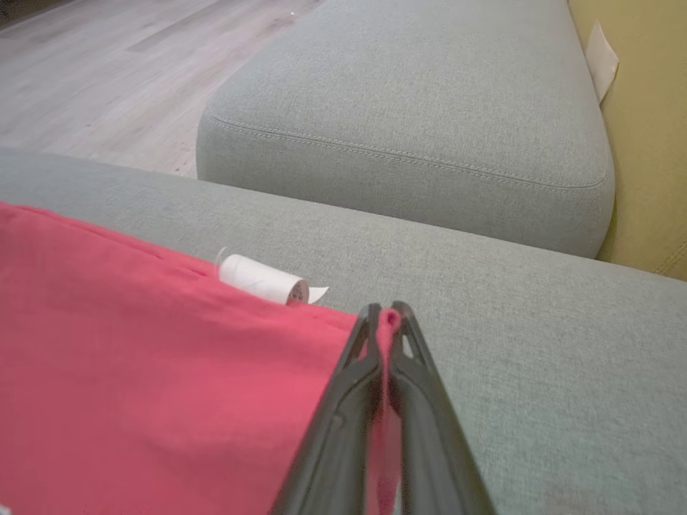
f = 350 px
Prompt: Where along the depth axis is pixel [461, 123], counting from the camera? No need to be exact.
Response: Relative to the camera, pixel [461, 123] sits at a depth of 42 cm.

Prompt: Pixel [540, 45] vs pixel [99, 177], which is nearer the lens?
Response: In the depth comparison of pixel [540, 45] and pixel [99, 177], the closer one is pixel [99, 177].

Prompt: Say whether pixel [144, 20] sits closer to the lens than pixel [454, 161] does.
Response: no

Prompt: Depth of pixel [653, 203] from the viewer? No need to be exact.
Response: Pixel [653, 203] sits 36 cm from the camera.

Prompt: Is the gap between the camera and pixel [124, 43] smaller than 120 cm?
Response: no

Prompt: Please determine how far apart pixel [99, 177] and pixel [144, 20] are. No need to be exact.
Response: The distance from pixel [99, 177] to pixel [144, 20] is 192 cm.

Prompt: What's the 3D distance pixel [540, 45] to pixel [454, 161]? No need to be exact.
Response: A string stretched from pixel [540, 45] to pixel [454, 161] would measure 38 cm.

